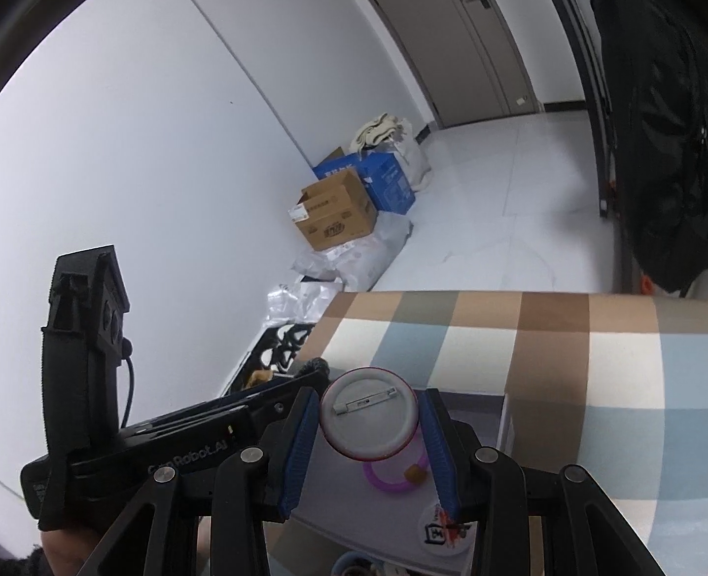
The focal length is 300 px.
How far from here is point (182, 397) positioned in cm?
86.4

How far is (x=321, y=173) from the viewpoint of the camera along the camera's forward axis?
4.233 feet

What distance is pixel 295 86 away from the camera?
1.20 m

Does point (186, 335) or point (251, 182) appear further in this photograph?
point (251, 182)

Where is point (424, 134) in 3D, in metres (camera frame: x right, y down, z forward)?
(0.533, -1.225, 2.146)

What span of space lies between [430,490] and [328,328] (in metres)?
0.22

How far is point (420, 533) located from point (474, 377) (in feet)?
0.41

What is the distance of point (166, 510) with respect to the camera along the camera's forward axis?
0.149 feet

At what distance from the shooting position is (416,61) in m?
1.81

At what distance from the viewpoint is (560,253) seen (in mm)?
764

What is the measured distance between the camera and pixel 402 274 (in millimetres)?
1064

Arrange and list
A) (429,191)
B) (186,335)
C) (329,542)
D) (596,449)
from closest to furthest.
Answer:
(596,449) → (329,542) → (186,335) → (429,191)

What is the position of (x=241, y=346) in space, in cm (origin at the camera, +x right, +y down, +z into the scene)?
(-41.5, 20.9, 105.3)

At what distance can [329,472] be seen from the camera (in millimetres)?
209

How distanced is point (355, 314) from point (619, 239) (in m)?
0.89

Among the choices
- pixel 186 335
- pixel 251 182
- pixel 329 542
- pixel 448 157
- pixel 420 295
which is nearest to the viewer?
pixel 329 542

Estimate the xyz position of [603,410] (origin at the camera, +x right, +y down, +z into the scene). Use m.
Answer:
(0.163, 0.076, 0.137)

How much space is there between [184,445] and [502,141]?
1.95 metres

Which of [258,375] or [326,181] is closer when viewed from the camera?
[258,375]

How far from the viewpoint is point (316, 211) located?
1.09 metres

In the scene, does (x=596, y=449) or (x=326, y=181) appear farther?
(x=326, y=181)

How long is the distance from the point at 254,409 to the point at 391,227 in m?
1.08

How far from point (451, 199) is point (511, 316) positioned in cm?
116.9
